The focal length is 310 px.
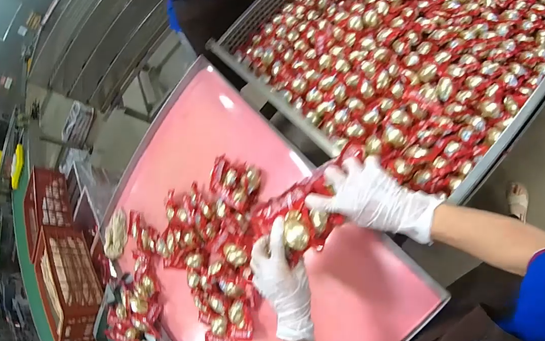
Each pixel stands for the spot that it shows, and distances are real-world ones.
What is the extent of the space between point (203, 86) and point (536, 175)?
4.597 ft

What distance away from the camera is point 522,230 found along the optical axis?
0.282 meters

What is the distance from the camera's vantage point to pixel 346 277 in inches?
24.61

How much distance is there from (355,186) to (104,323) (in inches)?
46.63

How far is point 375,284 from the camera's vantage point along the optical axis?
0.590 m

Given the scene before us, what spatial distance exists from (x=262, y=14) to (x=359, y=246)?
78.3 cm

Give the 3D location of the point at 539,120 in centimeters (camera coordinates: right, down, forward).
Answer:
(119.7, -27.2, 103.7)

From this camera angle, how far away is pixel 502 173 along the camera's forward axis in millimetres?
1074

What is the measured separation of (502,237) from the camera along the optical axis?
0.975 ft

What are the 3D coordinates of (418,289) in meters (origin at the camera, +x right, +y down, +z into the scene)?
(0.288, 0.244, 0.552)

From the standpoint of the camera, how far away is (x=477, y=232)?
12.52 inches

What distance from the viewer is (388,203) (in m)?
0.400

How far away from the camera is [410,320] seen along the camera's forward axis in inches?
21.52

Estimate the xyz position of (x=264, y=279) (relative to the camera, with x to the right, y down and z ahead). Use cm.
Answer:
(-1.7, 16.6, 46.5)

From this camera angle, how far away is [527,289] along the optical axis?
9.04 inches

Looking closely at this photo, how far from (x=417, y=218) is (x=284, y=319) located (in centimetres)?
25.1
